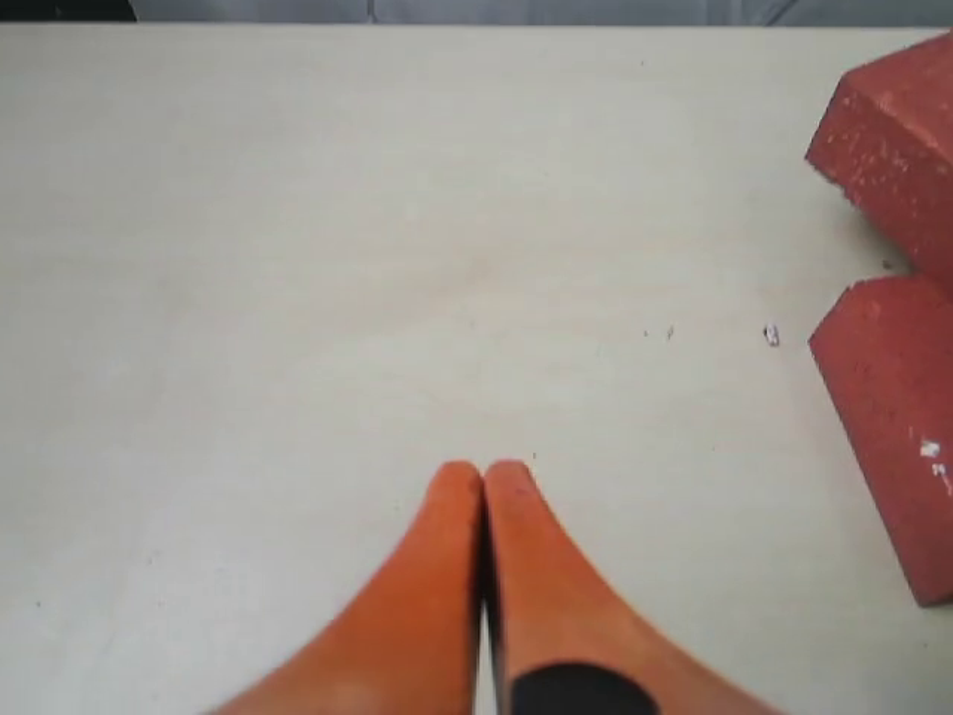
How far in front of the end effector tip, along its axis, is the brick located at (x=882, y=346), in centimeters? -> 15.9
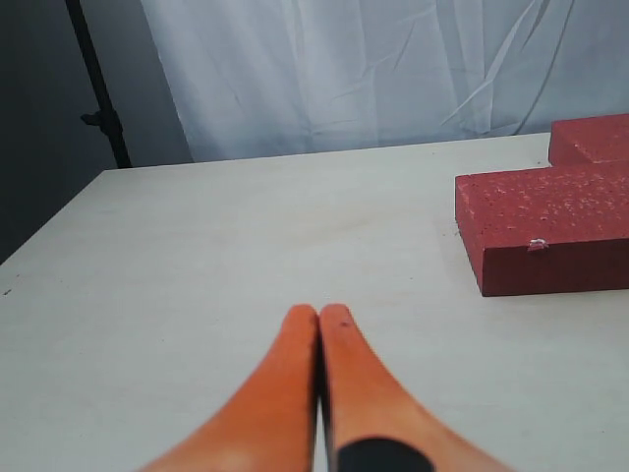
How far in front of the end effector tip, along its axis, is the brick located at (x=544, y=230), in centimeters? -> 24.7
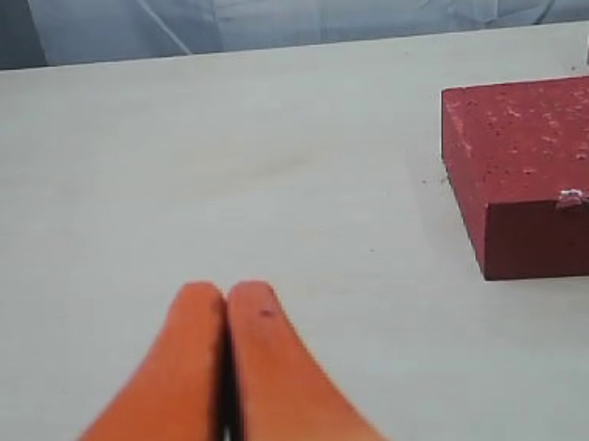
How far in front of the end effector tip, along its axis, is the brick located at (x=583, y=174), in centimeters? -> 24.6
